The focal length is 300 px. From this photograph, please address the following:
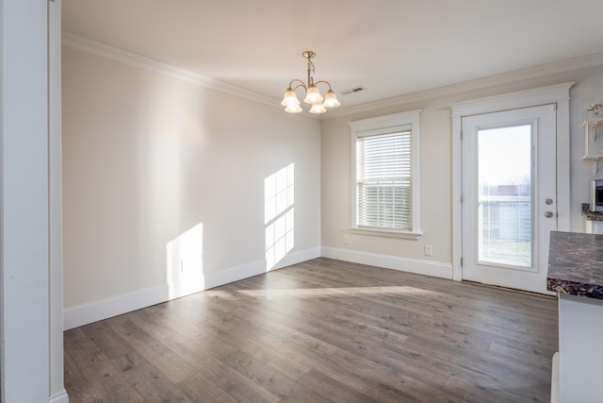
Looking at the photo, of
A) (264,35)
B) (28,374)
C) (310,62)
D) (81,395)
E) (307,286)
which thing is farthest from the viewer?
(307,286)

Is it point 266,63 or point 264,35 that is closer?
point 264,35

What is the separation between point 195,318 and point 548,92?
14.3 feet

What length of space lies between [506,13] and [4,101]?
10.5ft

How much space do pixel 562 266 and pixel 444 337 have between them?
5.42 feet

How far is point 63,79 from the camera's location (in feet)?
8.32

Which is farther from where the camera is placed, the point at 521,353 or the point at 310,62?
the point at 310,62

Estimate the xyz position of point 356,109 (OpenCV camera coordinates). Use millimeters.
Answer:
(879, -1472, 4770)

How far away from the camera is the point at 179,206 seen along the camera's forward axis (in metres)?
3.33

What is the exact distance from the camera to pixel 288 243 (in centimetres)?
476

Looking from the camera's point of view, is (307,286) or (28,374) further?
(307,286)

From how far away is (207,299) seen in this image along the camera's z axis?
3268 millimetres

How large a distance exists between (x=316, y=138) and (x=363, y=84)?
62.2 inches

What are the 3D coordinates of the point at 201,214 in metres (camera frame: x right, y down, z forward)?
(-1.19, 0.16, 3.55)

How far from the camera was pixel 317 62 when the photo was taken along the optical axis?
315 cm

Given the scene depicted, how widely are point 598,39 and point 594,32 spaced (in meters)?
0.19

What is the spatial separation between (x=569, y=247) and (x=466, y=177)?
268 centimetres

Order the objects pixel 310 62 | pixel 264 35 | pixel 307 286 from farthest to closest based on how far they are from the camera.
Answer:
pixel 307 286 → pixel 310 62 → pixel 264 35

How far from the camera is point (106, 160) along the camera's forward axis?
279 centimetres

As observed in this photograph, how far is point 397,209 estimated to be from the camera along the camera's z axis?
450cm

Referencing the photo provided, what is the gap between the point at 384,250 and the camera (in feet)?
15.1

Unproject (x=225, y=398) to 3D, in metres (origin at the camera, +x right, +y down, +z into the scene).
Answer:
(-0.43, 1.13, 1.71)

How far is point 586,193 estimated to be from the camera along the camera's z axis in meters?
3.10
